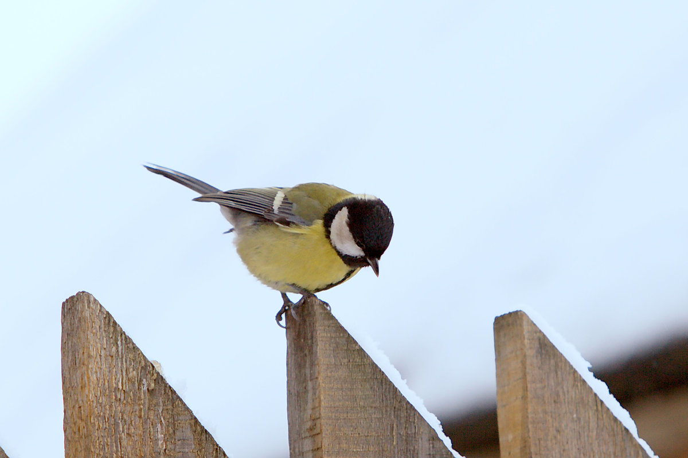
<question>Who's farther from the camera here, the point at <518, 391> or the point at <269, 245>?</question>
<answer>The point at <269, 245>.</answer>
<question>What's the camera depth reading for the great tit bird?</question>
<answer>24 inches.</answer>
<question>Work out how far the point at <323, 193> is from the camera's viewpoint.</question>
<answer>25 inches.</answer>
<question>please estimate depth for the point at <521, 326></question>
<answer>14 inches.</answer>
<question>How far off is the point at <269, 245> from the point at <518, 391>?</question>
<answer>11 inches.</answer>
